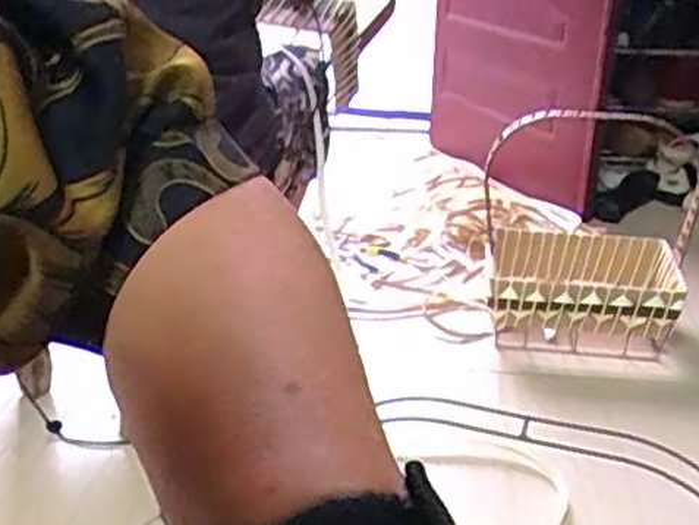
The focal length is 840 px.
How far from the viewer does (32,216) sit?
0.224 meters

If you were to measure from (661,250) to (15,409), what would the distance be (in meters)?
1.169

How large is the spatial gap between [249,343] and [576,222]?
183.3 cm

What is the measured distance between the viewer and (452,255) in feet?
6.045

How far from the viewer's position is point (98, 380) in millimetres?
1370

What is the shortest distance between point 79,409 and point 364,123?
1.371 metres

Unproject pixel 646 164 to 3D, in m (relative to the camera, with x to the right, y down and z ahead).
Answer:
(0.760, -0.249, 2.148)

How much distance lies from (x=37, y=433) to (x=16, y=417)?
60mm

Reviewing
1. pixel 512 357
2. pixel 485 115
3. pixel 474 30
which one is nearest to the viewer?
pixel 512 357

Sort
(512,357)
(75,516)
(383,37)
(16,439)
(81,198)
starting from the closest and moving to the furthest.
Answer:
(81,198)
(75,516)
(16,439)
(512,357)
(383,37)

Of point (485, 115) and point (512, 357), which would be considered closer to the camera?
point (512, 357)

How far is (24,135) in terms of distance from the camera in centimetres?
22.2

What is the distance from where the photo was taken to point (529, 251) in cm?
167.6

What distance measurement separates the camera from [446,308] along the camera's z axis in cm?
167.0

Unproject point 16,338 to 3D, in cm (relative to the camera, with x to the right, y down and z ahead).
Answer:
(-10.1, 2.3, 25.6)

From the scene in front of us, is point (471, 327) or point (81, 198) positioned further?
point (471, 327)

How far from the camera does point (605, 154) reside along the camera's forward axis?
2.312m

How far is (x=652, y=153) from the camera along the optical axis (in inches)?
82.86

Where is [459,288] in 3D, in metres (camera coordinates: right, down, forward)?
(0.218, 0.051, 1.664)

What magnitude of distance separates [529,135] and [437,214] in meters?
0.343

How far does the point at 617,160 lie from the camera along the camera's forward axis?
2246 millimetres

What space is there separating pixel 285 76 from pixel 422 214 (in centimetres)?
67.8

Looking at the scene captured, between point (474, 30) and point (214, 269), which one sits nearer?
point (214, 269)
